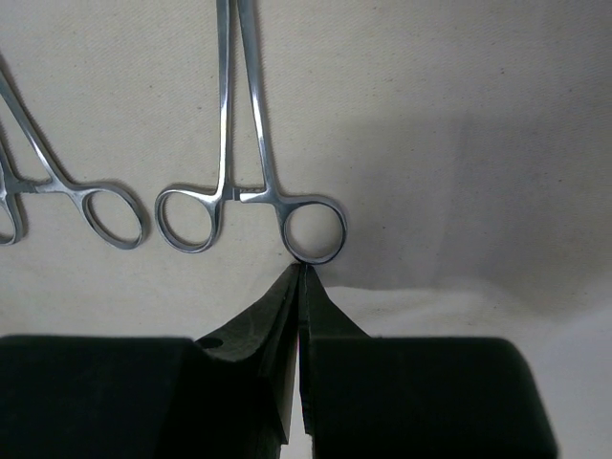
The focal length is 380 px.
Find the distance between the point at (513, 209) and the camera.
124 mm
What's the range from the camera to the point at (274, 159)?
122 mm
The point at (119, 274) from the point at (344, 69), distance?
124 mm
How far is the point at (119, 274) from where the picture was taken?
158 mm
